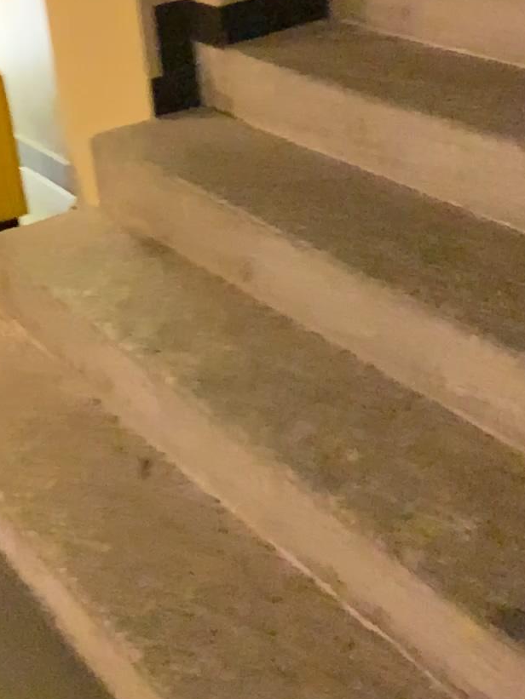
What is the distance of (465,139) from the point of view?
2371mm

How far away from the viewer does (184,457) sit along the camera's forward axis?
7.53 ft

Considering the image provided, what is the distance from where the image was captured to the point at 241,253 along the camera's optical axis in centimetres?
254

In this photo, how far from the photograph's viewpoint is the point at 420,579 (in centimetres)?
179

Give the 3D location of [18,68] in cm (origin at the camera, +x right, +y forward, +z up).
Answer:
(-70, 382, 80)

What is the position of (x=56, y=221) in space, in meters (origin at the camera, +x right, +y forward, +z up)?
(-0.45, 2.97, 0.28)

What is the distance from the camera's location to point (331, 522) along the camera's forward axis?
6.37 ft

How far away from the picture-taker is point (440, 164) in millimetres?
2439

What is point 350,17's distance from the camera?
2.99 m

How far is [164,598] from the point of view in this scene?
80.2 inches

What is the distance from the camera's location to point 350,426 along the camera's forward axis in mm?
2121
